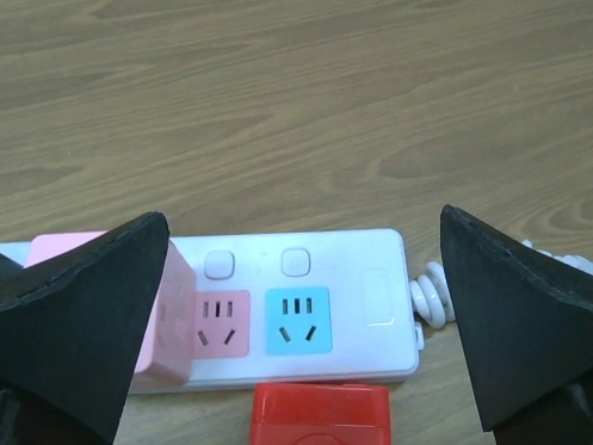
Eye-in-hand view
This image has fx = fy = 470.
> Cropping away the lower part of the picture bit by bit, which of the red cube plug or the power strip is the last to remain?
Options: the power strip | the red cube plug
the power strip
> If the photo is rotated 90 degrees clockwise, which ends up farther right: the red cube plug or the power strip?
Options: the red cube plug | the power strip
the power strip
